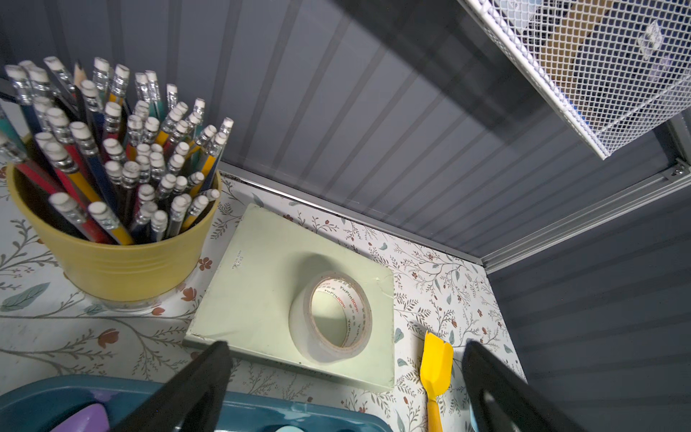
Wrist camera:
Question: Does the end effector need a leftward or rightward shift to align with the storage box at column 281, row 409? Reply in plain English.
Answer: To line up with the storage box at column 281, row 409, the gripper must shift left.

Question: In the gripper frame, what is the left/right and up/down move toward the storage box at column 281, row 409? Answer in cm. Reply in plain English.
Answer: In the gripper frame, pointing the fingers straight at the storage box at column 281, row 409 calls for a shift of 6.0 centimetres left and 16.5 centimetres down.

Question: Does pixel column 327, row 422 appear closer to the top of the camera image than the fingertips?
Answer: No.

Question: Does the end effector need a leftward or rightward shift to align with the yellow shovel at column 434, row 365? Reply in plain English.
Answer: To line up with the yellow shovel at column 434, row 365, the gripper must shift right.

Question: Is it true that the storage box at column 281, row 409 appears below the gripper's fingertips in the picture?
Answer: Yes.

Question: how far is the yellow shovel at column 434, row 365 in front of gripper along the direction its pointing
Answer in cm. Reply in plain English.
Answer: Only counting the approach direction, the yellow shovel at column 434, row 365 is forward of the fingertip plane by 20.2 centimetres.

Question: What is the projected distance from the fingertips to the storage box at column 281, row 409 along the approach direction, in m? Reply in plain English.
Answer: In the gripper's forward direction, the gap from the tips to the storage box at column 281, row 409 measures 0.062 metres.

